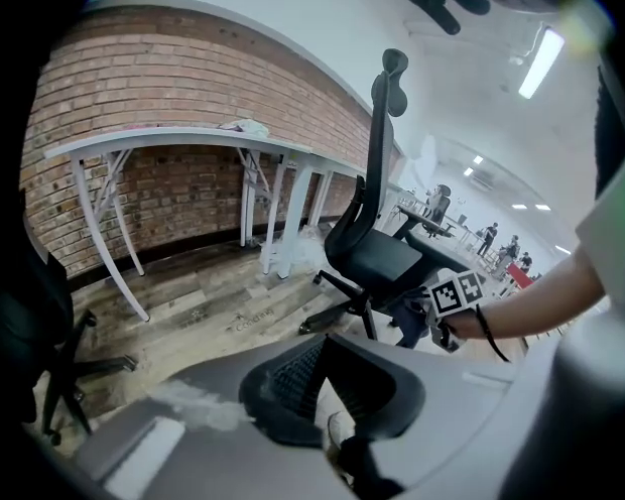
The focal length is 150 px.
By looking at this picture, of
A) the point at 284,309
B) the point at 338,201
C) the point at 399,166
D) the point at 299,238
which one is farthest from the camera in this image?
the point at 399,166

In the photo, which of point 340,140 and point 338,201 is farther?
point 338,201

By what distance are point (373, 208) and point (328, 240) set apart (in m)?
0.24

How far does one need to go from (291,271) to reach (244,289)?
0.34m

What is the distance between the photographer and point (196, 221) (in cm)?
84.6

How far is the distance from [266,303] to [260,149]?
0.70 metres

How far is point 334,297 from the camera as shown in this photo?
3.012 feet

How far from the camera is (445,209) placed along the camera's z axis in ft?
6.51

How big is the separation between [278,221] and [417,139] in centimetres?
288.6

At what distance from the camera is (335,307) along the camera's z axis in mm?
724

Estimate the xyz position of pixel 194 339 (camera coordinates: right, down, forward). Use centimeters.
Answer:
(-51.8, 37.4, 49.9)

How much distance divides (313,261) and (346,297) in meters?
0.38

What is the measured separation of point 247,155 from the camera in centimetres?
77.8

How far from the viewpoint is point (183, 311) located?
0.57 m

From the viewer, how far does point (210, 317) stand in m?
0.61

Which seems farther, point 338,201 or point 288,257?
point 338,201

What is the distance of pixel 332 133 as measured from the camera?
1.17m

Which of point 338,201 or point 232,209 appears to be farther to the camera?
point 338,201

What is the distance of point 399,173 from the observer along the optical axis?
7.986 ft

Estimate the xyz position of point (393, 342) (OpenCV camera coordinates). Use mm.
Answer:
(482, 550, 737)

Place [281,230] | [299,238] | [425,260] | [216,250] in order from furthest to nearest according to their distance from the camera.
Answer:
[281,230]
[299,238]
[216,250]
[425,260]

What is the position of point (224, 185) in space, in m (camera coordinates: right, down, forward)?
(-0.565, -0.414, 0.868)

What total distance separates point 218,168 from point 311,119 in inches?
30.47
